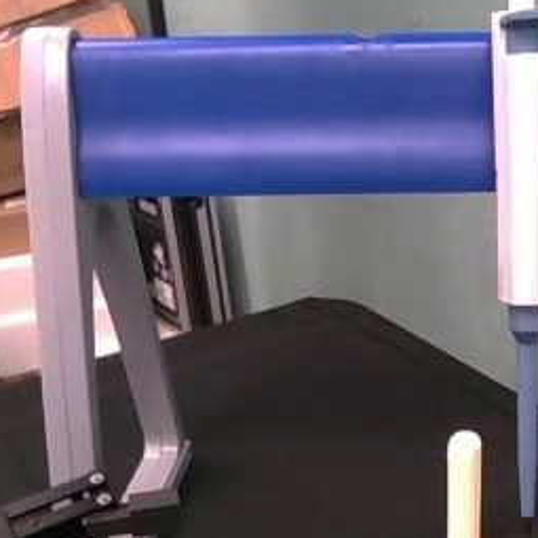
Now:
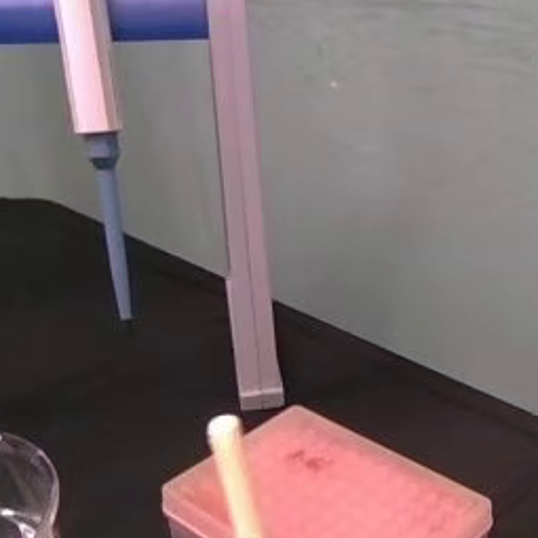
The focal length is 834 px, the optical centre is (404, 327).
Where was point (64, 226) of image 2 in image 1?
[373, 336]
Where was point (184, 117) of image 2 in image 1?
[476, 207]
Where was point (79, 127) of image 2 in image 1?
[512, 297]
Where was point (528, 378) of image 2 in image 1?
out of view
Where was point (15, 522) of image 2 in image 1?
out of view
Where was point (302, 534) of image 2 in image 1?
out of view
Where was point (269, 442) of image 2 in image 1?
out of view
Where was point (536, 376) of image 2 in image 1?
out of view
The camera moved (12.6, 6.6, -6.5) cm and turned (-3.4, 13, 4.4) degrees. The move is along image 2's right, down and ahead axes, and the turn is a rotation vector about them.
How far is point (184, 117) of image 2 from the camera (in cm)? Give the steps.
Match in image 1: (476, 207)
Lens distortion: small
Corrected for the turn = (476, 207) rotated by (3.4, -13, -4.4) degrees = (274, 157)
Parallax in x = 274 - 184 = 90 px
Pixels from centre = 274 - 404 = -130 px
Depth = (focal length * move right - pixels from centre * move ahead) / parallax = (834 * 12.6 - (-130) * (-6.5)) / 90 = (10508.4 - 845) / 90 = 9663.4 / 90 = 107.4 cm
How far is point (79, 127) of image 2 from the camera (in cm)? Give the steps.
Match in image 1: (512, 297)
Lens distortion: small
Corrected for the turn = (512, 297) rotated by (3.4, -13, -4.4) degrees = (318, 246)
Parallax in x = 318 - 79 = 239 px
Pixels from centre = 318 - 404 = -86 px
Depth = (focal length * move right - pixels from centre * move ahead) / parallax = (834 * 12.6 - (-86) * (-6.5)) / 239 = (10508.4 - 559) / 239 = 9949.4 / 239 = 41.6 cm
